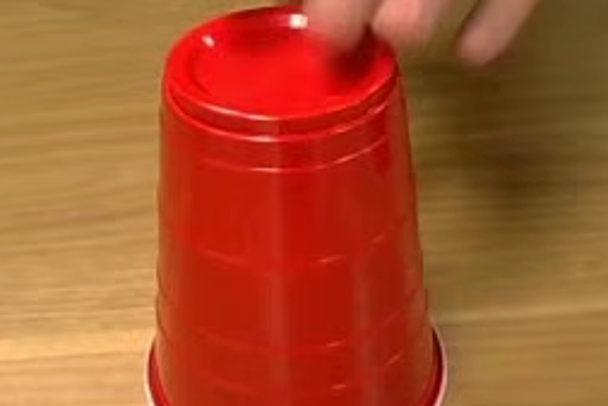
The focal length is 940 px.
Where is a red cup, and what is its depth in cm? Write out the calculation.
Location: (299, 361)
Endpoints: (159, 246), (419, 246)
Size in the image = 419 - 159 = 260 px
True size ~ 7.2 cm
Depth = focal length * true size / size in the image = 940 * 7.2 / 260 = 26.0 cm
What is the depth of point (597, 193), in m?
0.375
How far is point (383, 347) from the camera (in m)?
0.260
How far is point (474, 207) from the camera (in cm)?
37.1
